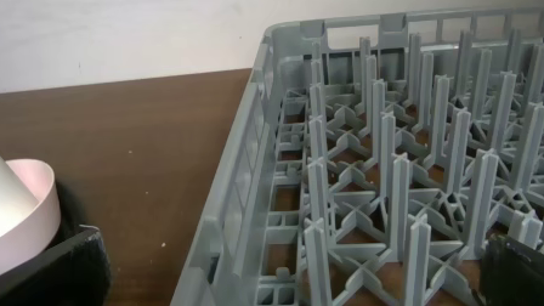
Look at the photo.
Looking across the image horizontally, which side of the gripper fingers is the pinkish bowl at pixel <23, 242> on? -> Left.
moving the gripper 0.3 m forward: do the fingertips end up short of the pinkish bowl at pixel <23, 242>? -> Nope.
